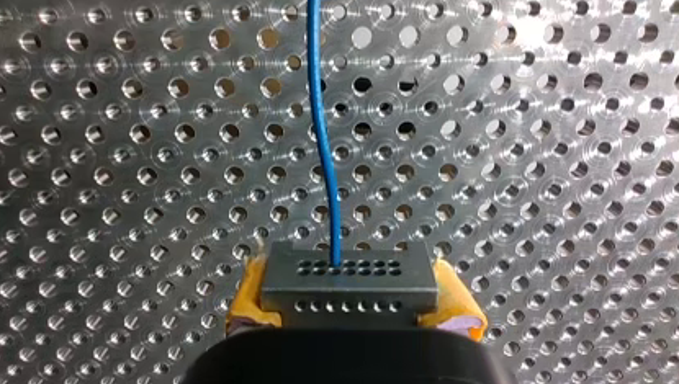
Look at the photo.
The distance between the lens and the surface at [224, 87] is 21.8 cm.
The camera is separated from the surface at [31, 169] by 23.0 cm.
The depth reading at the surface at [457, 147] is 22.6 cm.
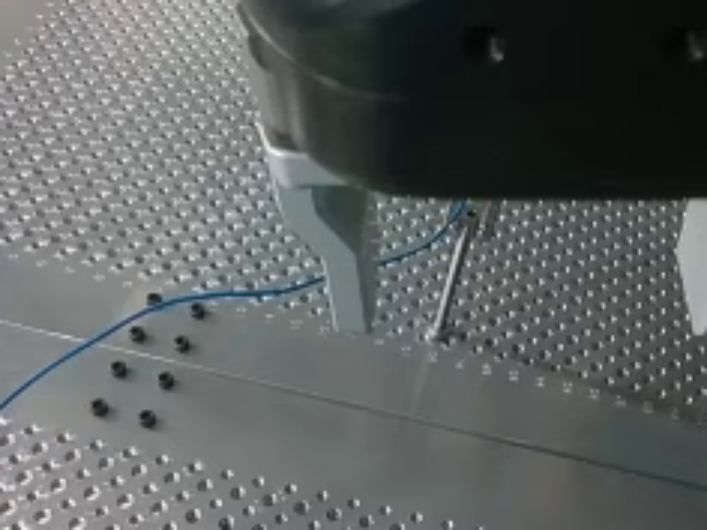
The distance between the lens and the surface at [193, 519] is 55.2 cm.
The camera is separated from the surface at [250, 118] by 79.5 cm.
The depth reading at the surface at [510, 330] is 66.9 cm.
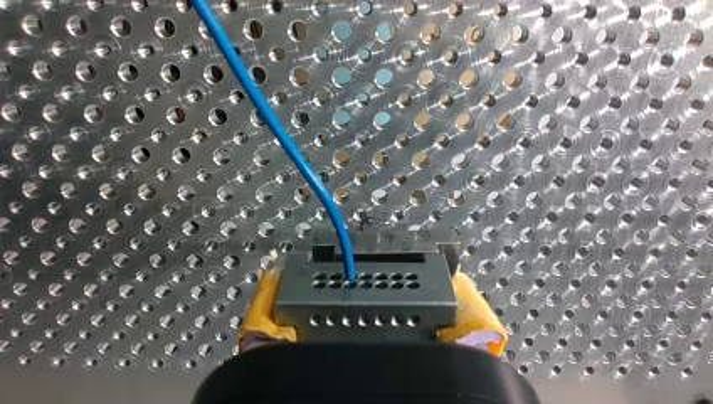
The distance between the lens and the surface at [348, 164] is 25.7 cm.
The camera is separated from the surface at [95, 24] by 23.1 cm.
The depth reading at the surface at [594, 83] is 24.1 cm.
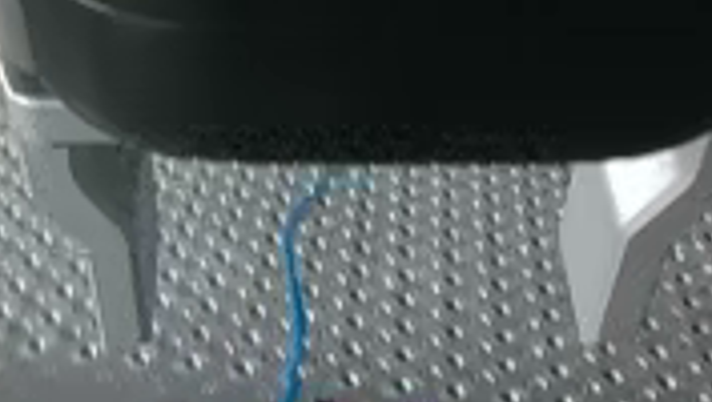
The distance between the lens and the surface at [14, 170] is 58.4 cm.
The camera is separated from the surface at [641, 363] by 48.4 cm.
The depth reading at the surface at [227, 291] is 50.3 cm.
